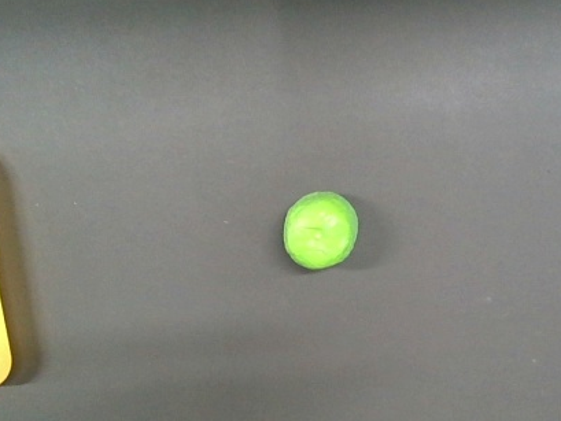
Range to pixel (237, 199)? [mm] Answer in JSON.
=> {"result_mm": 573}
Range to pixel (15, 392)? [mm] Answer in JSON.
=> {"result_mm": 626}
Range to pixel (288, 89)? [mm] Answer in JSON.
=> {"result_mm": 558}
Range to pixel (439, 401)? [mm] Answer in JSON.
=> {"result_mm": 556}
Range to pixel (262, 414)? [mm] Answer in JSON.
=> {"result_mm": 586}
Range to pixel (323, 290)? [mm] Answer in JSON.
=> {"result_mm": 566}
